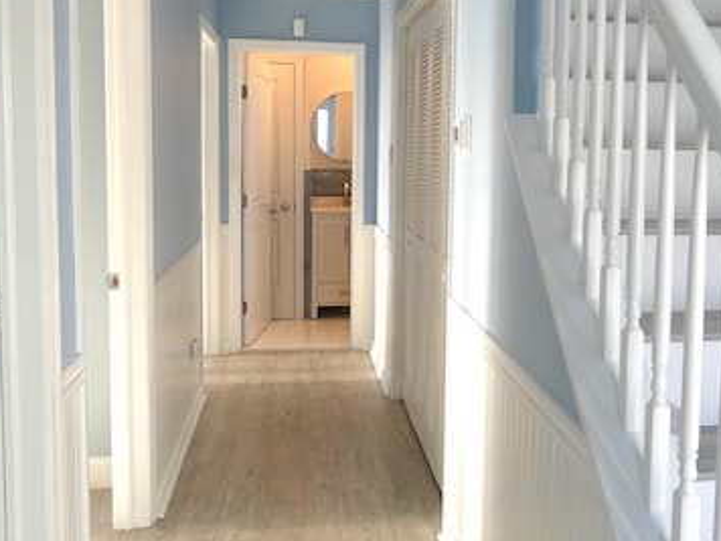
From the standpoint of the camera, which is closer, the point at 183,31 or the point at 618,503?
the point at 618,503

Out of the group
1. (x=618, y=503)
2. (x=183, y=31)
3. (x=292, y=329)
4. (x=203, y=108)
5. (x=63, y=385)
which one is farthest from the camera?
(x=292, y=329)

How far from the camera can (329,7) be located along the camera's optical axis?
205 inches

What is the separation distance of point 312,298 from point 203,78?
2.35 m

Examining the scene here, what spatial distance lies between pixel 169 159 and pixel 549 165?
2155 mm

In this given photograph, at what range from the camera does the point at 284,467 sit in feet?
12.0

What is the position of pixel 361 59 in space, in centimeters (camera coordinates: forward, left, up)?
(526, -1, 140)

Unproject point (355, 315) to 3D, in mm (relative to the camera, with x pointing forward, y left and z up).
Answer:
(5604, 24, -302)

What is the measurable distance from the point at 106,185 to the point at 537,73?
2006 mm

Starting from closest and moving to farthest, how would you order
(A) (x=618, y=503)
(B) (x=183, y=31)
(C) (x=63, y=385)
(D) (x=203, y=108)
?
(A) (x=618, y=503) < (C) (x=63, y=385) < (B) (x=183, y=31) < (D) (x=203, y=108)

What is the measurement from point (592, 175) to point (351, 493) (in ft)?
7.56

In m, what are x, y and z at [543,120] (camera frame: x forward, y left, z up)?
(1.71, -0.40, 0.33)

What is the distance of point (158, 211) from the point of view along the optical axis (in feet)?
10.7

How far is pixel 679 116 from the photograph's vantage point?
1.95 meters

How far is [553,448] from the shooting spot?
177 centimetres

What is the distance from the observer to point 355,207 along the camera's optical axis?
5.47m

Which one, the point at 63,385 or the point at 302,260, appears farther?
the point at 302,260

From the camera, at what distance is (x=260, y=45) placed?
5201 mm

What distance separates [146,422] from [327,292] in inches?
144

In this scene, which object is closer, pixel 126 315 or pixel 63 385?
pixel 63 385

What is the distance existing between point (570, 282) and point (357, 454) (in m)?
2.48

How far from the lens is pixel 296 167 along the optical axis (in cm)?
672

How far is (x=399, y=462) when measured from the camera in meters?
3.68
